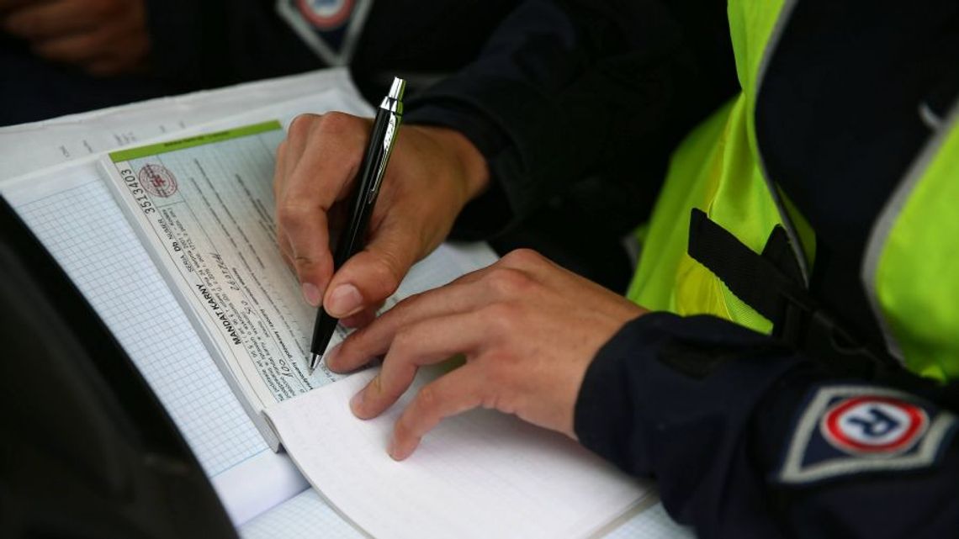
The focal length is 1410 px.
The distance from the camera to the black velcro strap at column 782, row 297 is 59 cm.
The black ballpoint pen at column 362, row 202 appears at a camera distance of 61 cm.
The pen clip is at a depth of 61 cm.
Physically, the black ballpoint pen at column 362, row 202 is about 13 cm in length.
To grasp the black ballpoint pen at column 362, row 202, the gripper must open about 1 cm.
